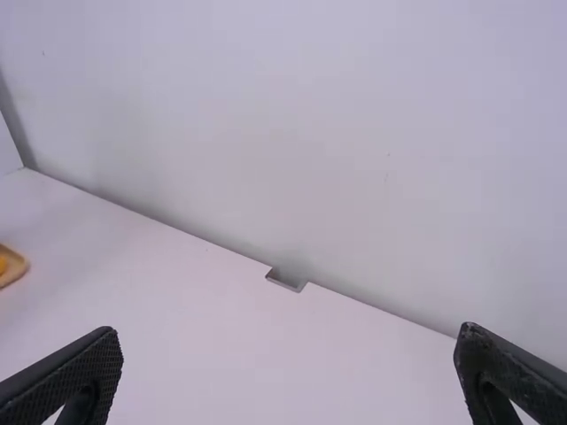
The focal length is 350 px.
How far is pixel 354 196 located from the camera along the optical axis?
48.0 cm

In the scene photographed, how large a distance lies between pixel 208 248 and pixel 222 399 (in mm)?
282

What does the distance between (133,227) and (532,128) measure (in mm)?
631

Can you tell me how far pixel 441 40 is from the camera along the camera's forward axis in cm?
35.0

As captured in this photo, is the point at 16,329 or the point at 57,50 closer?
the point at 16,329

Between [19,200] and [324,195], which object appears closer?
[324,195]

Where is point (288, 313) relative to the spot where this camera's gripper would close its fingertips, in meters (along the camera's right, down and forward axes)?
(0.005, 0.107, 0.411)

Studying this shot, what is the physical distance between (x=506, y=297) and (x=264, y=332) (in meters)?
0.32

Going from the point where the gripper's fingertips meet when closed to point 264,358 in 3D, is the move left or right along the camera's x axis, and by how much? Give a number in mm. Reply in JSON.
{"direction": "left", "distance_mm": 26}

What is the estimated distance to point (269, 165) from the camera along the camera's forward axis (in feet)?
1.72

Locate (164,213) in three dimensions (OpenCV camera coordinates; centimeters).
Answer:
(-24.4, -0.6, 70.4)

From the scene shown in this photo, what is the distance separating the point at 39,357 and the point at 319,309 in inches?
14.51

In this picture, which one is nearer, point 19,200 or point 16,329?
point 16,329

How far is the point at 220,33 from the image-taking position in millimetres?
461

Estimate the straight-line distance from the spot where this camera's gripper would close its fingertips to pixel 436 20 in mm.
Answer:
372

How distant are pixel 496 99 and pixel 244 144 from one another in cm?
32.8

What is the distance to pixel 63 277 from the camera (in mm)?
543

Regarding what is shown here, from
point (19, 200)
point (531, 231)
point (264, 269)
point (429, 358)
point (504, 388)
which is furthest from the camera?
point (19, 200)

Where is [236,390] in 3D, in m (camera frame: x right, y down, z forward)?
(-0.057, 0.203, 0.404)

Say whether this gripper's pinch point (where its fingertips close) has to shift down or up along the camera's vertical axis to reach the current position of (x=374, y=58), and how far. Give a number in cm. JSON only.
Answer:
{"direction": "up", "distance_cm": 21.2}

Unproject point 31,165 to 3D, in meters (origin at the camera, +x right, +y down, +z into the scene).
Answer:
(-0.643, -0.131, 0.874)

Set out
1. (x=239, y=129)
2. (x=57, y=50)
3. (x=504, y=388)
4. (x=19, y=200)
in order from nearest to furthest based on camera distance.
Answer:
(x=504, y=388) < (x=239, y=129) < (x=57, y=50) < (x=19, y=200)

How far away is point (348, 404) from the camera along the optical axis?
0.40 m

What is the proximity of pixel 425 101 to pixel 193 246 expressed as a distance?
1.436 feet

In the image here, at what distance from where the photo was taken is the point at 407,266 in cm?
49.3

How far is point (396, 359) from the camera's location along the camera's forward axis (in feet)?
1.48

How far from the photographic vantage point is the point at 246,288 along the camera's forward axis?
54.5 centimetres
